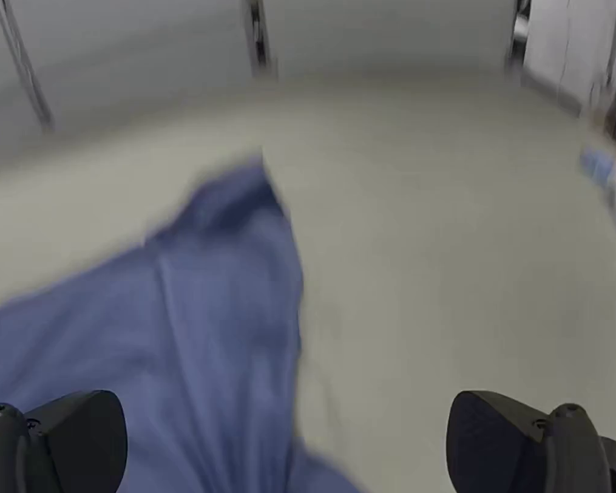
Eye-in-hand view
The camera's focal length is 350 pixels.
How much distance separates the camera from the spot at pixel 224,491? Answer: 23.5 centimeters.
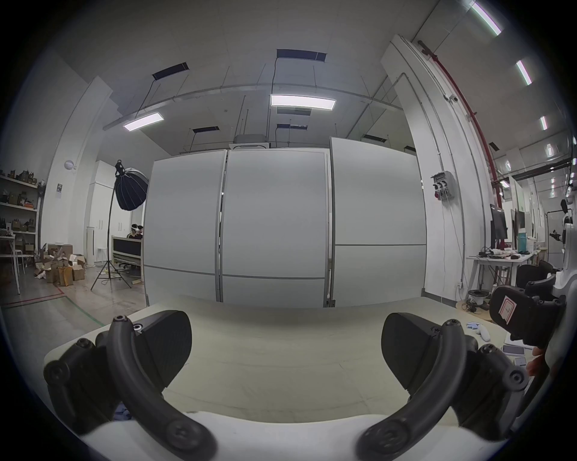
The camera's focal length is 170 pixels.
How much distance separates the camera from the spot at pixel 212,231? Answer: 147.9 centimeters.
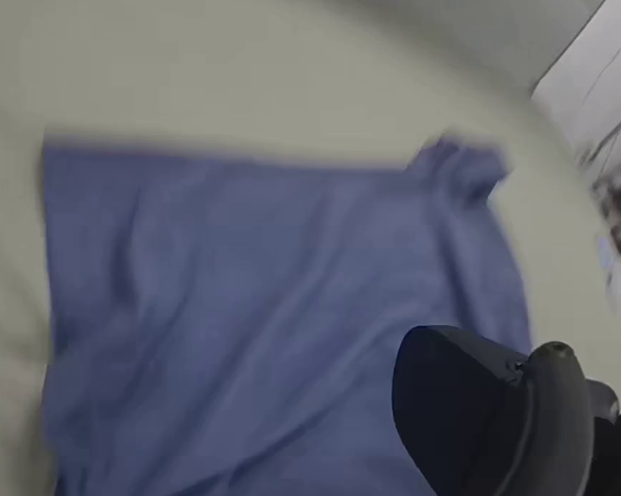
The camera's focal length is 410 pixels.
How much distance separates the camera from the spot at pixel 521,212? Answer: 70.5 centimeters.
